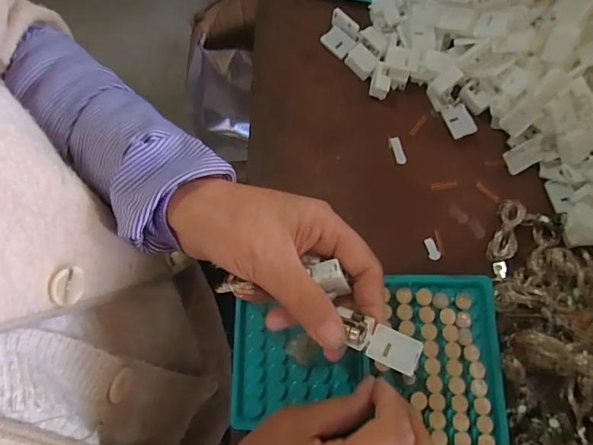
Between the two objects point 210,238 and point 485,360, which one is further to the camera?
point 485,360

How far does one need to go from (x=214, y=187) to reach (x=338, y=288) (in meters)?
0.096

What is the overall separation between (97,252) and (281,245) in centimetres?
11.2

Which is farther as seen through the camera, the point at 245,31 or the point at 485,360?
the point at 245,31

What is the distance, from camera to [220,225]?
24.6 cm

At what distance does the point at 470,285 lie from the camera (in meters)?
0.317

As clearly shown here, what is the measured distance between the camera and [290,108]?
0.366 m

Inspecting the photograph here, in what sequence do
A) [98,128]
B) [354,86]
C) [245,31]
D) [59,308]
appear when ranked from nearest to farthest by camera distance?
[59,308], [98,128], [354,86], [245,31]

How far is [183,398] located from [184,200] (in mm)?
189

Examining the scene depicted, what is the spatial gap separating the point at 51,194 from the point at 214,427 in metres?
0.278

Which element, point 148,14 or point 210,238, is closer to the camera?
point 210,238

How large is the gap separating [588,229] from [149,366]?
33.8 cm

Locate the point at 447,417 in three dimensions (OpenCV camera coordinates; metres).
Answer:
(0.101, 0.131, 0.292)

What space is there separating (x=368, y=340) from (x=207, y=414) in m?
0.237

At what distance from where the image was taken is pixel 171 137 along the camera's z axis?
263 millimetres

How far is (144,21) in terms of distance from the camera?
4.213ft

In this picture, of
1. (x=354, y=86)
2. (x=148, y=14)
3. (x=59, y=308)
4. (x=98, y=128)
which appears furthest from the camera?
(x=148, y=14)

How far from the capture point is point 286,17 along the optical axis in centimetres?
39.3

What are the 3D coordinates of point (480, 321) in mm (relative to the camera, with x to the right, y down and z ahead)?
(131, 70, 311)

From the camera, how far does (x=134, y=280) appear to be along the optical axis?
0.988 feet

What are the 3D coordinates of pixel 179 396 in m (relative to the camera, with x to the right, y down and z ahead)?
(-0.095, 0.141, 0.354)

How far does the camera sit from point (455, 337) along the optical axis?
0.997ft

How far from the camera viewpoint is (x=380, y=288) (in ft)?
0.854
